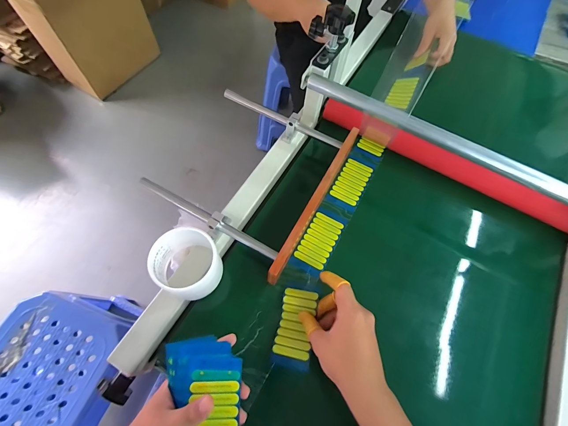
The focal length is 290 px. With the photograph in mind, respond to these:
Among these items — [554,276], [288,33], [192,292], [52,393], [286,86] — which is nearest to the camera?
[192,292]

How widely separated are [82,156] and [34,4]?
0.648 metres

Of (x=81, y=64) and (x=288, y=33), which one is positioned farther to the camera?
(x=81, y=64)

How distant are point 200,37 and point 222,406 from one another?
6.714 feet

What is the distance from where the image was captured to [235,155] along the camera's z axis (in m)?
1.531

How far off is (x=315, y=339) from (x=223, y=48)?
1.911m

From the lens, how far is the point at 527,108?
123.9 centimetres

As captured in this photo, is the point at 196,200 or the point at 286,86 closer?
the point at 286,86

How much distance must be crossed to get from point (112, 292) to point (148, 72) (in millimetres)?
1321

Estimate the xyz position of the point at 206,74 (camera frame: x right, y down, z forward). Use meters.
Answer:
(-0.478, -0.850, 1.755)

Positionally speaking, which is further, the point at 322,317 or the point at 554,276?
the point at 554,276

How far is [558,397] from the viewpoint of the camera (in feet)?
1.285

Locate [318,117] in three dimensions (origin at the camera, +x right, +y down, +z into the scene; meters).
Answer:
(0.071, -0.198, 0.593)

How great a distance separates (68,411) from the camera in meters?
0.603

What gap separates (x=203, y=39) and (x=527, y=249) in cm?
197.4

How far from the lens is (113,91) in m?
1.669

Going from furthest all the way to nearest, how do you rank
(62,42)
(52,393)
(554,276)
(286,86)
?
(62,42)
(286,86)
(52,393)
(554,276)

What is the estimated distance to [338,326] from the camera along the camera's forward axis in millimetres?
346

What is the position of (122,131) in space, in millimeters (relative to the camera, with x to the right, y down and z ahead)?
(-903, -457, 1596)

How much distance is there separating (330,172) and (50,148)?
1.753 metres

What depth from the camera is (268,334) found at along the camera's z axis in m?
0.410

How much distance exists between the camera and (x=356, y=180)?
21.24 inches

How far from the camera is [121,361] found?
0.372 metres
